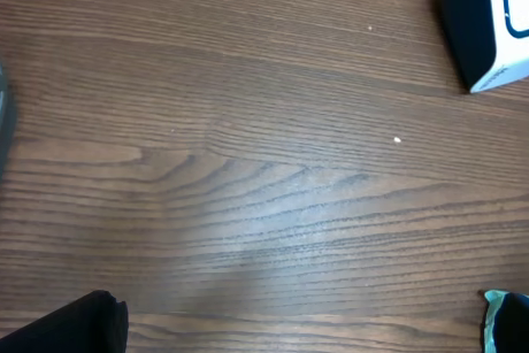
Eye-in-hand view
Input: From the wrist cam's point of view, where is the white barcode scanner at (x=507, y=9) relative to the gripper's aim, horizontally and vertically?
Output: Move 17.2cm to the right and 6.6cm up.
Input: I need the approach-axis distance from the fingertips to the white barcode scanner at (x=507, y=9).
Output: 26.4cm more.
